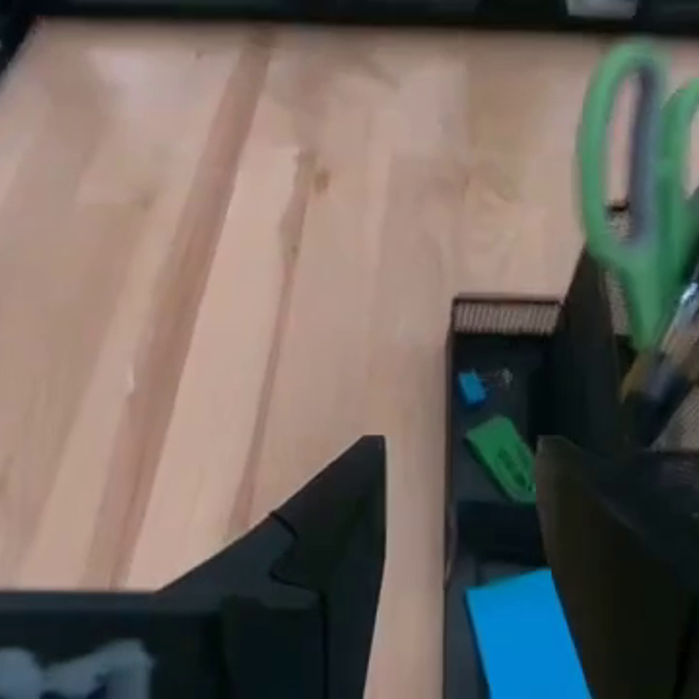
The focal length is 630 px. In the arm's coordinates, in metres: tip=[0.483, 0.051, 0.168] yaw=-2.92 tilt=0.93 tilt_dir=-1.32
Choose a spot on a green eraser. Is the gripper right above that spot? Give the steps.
Green eraser: pixel (505, 457)
Spot straight below the gripper: (440, 622)
Error right in the picture ~ 0.032 m
Error up in the picture ~ 0.069 m
Picture right, in the arm's axes = (cos(yaw), sin(yaw)) = (cos(-2.92), sin(-2.92)) = (-0.976, -0.220)
Picture up, in the arm's axes = (-sin(yaw), cos(yaw)) = (0.220, -0.976)
Move = error right * picture right + error up * picture up = 0.032 * (-0.976, -0.220) + 0.069 * (0.220, -0.976) = (-0.016, -0.074) m
New position = tip + move = (0.483, 0.051) + (-0.016, -0.074) = (0.467, -0.023) m
Distance to move = sqrt((-0.016)**2 + (-0.074)**2) = 0.076 m
Lined up (within 0.02 m)? 0.076 >= 0.02, so no
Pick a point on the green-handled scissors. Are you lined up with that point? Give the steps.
Green-handled scissors: pixel (649, 255)
Spot straight below the gripper: (440, 622)
Error right in the picture ~ 0.073 m
Error up in the picture ~ 0.100 m
Picture right, in the arm's axes = (cos(yaw), sin(yaw)) = (cos(-2.92), sin(-2.92)) = (-0.976, -0.220)
Picture up, in the arm's axes = (-sin(yaw), cos(yaw)) = (0.220, -0.976)
Move = error right * picture right + error up * picture up = 0.073 * (-0.976, -0.220) + 0.100 * (0.220, -0.976) = (-0.049, -0.114) m
New position = tip + move = (0.483, 0.051) + (-0.049, -0.114) = (0.434, -0.063) m
Distance to move = sqrt((-0.049)**2 + (-0.114)**2) = 0.124 m
Lined up (within 0.02 m)? 0.124 >= 0.02, so no
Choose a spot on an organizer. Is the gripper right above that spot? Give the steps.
Organizer: pixel (548, 338)
Spot straight below the gripper: (440, 622)
Error right in the picture ~ 0.058 m
Error up in the picture ~ 0.128 m
Picture right, in the arm's axes = (cos(yaw), sin(yaw)) = (cos(-2.92), sin(-2.92)) = (-0.976, -0.220)
Picture up, in the arm's axes = (-sin(yaw), cos(yaw)) = (0.220, -0.976)
Move = error right * picture right + error up * picture up = 0.058 * (-0.976, -0.220) + 0.128 * (0.220, -0.976) = (-0.028, -0.138) m
New position = tip + move = (0.483, 0.051) + (-0.028, -0.138) = (0.455, -0.087) m
Distance to move = sqrt((-0.028)**2 + (-0.138)**2) = 0.141 m
Lined up (within 0.02 m)? 0.141 >= 0.02, so no
